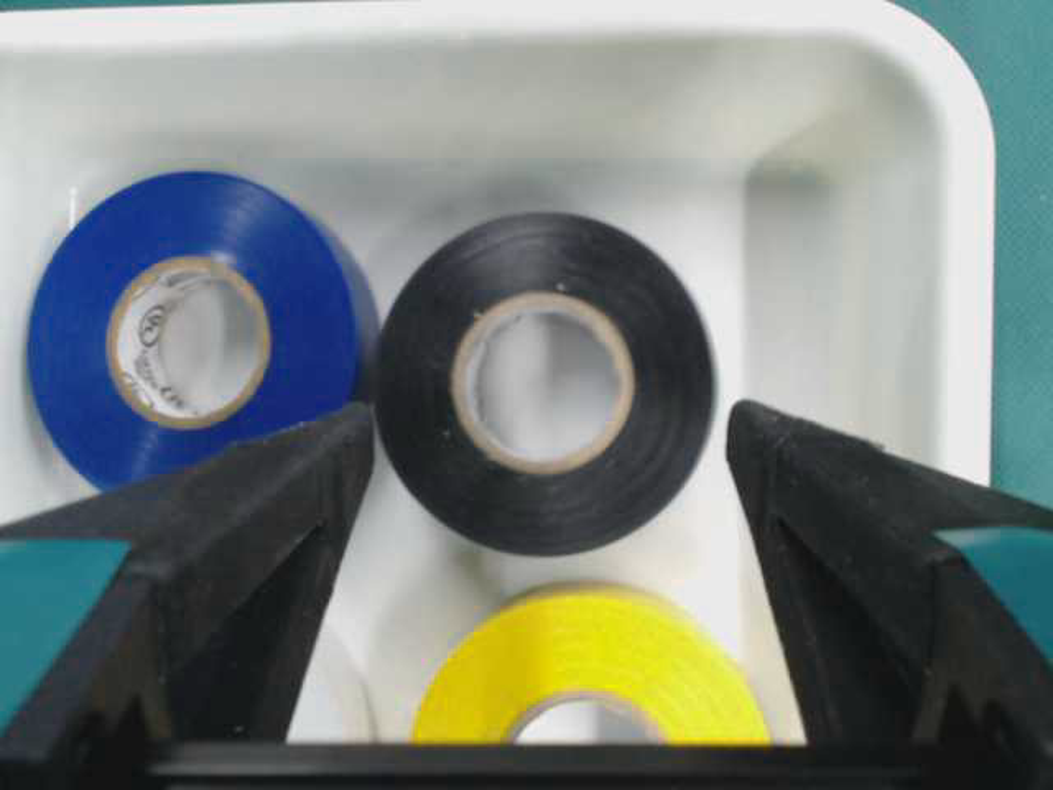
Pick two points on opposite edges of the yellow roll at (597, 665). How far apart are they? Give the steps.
Real size ~ 5.8 cm
Edge pixels: (445, 665), (734, 665)
Size in pixels = 734 - 445 = 289 px
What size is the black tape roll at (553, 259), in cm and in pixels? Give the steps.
Real size ~ 6.7 cm
Edge pixels: (545, 214), (545, 553)
Size in pixels = 553 - 214 = 339 px
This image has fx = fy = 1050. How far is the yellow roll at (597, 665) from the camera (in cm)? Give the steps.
Depth = focal length * real size / size in pixels = 1050 * 5.8 / 289 = 21.1 cm
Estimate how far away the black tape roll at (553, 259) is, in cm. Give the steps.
Depth = focal length * real size / size in pixels = 1050 * 6.7 / 339 = 20.8 cm
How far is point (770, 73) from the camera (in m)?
0.194
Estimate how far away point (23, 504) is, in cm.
24.1
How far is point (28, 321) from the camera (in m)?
0.241
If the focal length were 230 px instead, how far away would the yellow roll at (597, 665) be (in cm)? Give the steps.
Depth = focal length * real size / size in pixels = 230 * 5.8 / 289 = 4.6 cm
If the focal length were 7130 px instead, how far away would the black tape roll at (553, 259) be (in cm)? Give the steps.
Depth = focal length * real size / size in pixels = 7130 * 6.7 / 339 = 140.9 cm
